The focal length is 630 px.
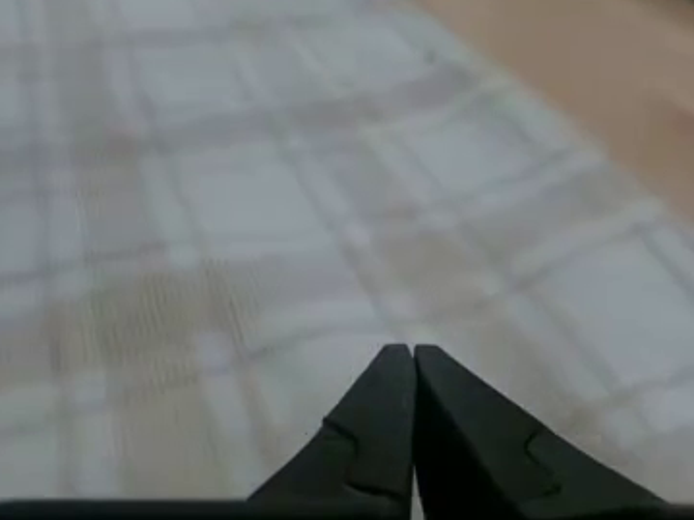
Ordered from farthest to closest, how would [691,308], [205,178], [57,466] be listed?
[205,178] → [691,308] → [57,466]

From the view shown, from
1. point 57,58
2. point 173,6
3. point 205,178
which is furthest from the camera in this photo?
point 173,6

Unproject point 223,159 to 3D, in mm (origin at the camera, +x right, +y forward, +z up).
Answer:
(-40, 207, 33)

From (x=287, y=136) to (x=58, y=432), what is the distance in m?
0.126

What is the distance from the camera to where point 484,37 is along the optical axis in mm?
294

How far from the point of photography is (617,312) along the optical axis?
6.49 inches

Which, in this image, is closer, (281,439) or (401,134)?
(281,439)

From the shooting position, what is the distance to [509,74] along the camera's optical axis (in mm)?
266

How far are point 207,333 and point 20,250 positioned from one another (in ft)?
0.200

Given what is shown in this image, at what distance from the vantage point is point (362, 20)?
30.0cm

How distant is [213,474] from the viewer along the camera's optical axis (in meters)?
0.124

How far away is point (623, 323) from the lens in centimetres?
16.2

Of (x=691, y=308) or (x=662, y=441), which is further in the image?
(x=691, y=308)

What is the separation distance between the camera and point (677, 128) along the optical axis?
0.785ft

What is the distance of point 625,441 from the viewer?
0.136 metres

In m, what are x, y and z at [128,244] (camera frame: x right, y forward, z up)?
(-0.060, 0.174, 0.004)

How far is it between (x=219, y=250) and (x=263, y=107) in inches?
3.19

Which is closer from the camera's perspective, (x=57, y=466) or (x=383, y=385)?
(x=383, y=385)

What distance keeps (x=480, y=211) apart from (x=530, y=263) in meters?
0.025

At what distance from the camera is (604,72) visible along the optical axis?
0.894 feet

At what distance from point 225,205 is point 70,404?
0.075 meters

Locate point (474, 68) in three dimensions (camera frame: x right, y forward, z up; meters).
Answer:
(0.055, 0.269, 0.082)

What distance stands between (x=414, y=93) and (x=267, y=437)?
16.2 centimetres
